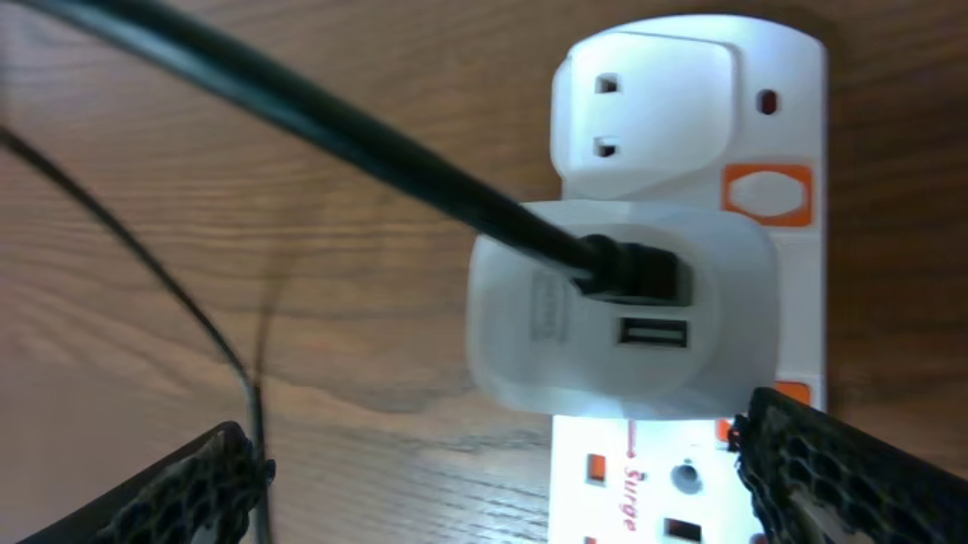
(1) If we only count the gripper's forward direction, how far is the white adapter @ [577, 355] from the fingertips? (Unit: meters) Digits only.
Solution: 0.016
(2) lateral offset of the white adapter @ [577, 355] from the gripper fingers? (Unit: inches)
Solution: right by 0.8
